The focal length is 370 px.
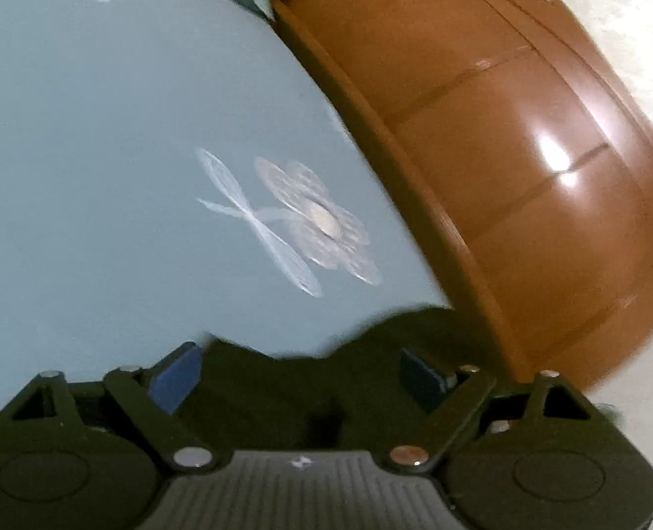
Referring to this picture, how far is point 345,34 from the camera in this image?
67.9 centimetres

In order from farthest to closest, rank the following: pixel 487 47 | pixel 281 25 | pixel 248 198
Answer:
pixel 281 25 → pixel 487 47 → pixel 248 198

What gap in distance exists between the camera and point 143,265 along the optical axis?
0.490ft

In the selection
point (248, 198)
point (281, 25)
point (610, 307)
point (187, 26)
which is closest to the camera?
point (248, 198)

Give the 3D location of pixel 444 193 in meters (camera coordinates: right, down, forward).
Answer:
(0.207, -0.124, 0.613)

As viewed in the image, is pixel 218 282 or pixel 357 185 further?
pixel 357 185

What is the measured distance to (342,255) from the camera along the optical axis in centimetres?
34.4

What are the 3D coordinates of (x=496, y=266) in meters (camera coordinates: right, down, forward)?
(0.291, 0.003, 0.580)

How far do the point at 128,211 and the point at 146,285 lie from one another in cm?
4.0

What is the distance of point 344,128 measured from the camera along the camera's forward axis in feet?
2.166

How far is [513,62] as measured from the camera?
1.891 ft

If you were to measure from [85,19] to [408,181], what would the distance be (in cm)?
54.4

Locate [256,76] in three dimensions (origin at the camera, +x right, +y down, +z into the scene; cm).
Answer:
(-8.8, -24.5, 42.7)

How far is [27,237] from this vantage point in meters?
0.104

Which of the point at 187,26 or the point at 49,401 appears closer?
the point at 49,401

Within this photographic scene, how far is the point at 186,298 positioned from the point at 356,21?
75.7cm

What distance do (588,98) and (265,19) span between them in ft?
2.411

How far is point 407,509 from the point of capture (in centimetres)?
4.7

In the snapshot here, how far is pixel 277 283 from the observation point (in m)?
0.231

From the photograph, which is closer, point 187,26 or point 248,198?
point 248,198

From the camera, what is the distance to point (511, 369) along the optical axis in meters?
0.549

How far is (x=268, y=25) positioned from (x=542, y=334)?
854mm

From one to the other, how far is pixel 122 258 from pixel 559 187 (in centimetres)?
65.5
